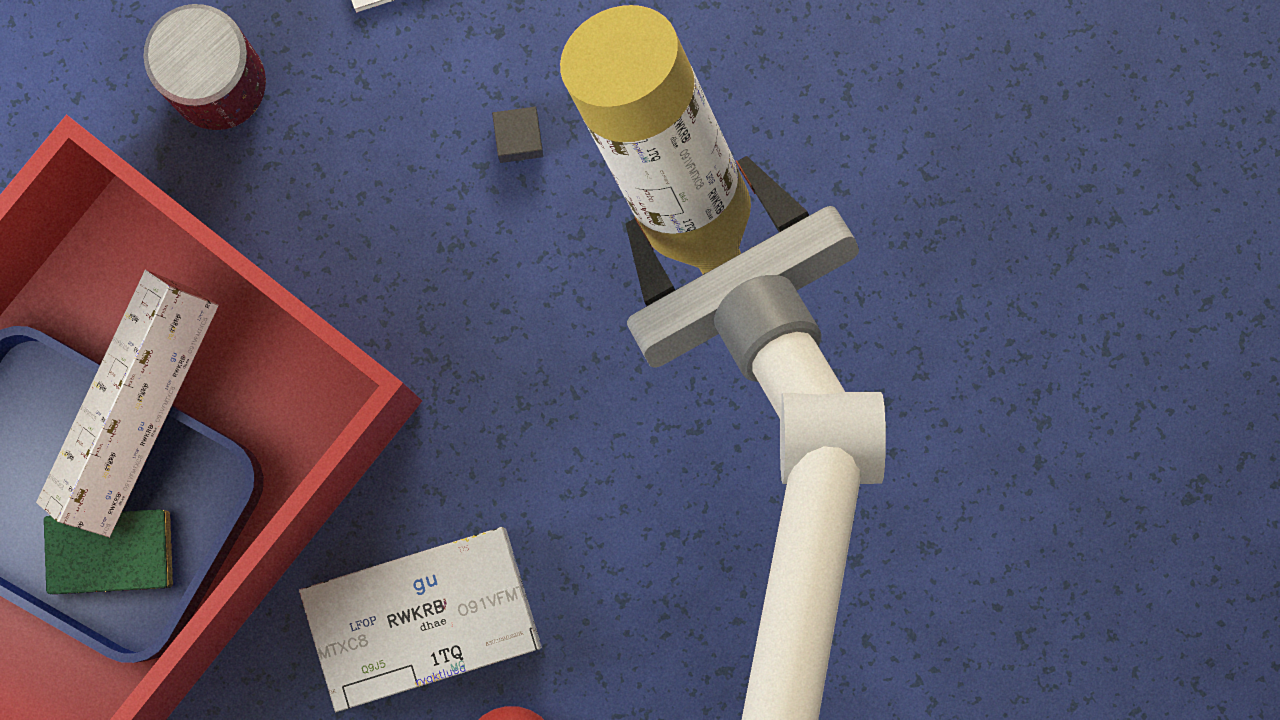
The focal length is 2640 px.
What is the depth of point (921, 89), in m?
2.009
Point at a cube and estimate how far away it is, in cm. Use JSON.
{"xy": [517, 134], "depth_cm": 197.1}
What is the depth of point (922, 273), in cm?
199.6
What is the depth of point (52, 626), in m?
1.968
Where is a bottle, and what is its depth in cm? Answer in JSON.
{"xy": [657, 134], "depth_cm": 164.9}
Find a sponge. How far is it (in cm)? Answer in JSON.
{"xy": [110, 557], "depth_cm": 194.1}
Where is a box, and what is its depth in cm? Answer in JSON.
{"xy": [127, 404], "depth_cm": 188.7}
